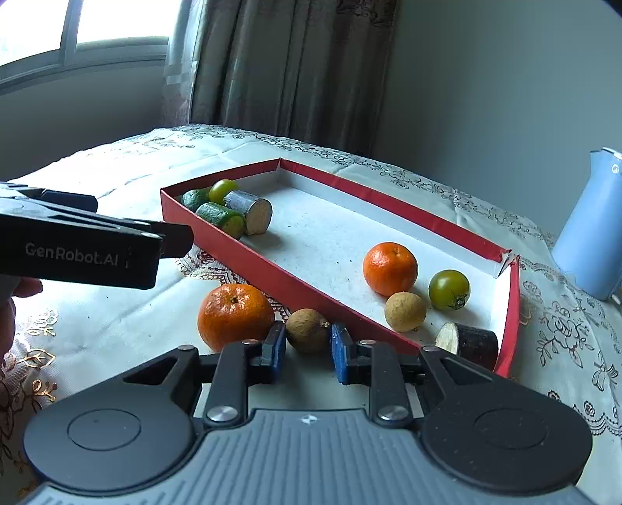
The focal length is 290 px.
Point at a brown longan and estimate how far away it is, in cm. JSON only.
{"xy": [307, 329], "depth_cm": 14.7}
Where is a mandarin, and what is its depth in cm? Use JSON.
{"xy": [390, 267], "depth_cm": 21.3}
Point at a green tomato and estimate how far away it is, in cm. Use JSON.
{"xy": [449, 289], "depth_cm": 20.6}
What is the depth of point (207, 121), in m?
0.767
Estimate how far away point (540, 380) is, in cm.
16.6
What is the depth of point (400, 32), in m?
0.962
